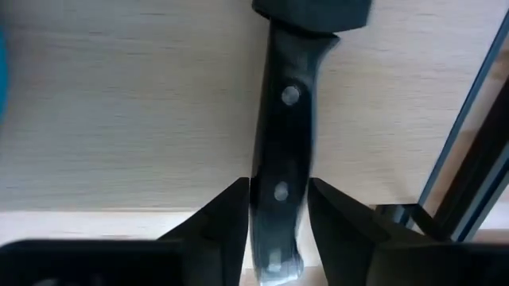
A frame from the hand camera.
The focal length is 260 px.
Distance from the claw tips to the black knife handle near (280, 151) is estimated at 0.9 inches.
